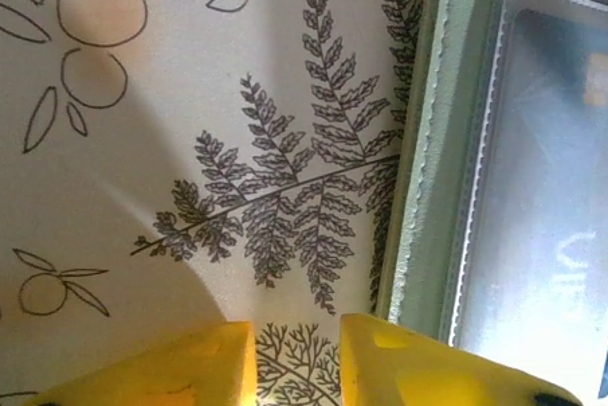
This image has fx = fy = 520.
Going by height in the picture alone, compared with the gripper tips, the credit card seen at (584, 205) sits higher.
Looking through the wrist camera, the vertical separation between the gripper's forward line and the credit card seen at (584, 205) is 1.1 centimeters up.
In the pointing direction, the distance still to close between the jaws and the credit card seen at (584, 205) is 2.9 centimeters.
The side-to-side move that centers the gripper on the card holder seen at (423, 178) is 2.4 centimeters to the right.
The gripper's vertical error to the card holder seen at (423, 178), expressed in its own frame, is 2.4 centimeters up.
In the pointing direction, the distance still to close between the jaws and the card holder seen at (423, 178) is 1.8 centimeters.
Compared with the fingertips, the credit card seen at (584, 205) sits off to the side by 6.4 centimeters to the right.
